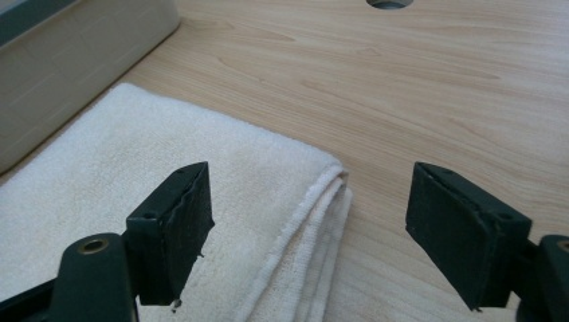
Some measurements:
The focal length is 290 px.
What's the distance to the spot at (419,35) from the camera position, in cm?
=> approximately 26.0 cm
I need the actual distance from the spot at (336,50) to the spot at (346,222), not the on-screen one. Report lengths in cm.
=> approximately 16.4 cm
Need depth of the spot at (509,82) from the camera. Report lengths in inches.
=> approximately 8.4 in
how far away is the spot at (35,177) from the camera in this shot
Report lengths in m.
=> approximately 0.139 m
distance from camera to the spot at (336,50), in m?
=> approximately 0.261 m
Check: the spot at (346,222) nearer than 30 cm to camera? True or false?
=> true
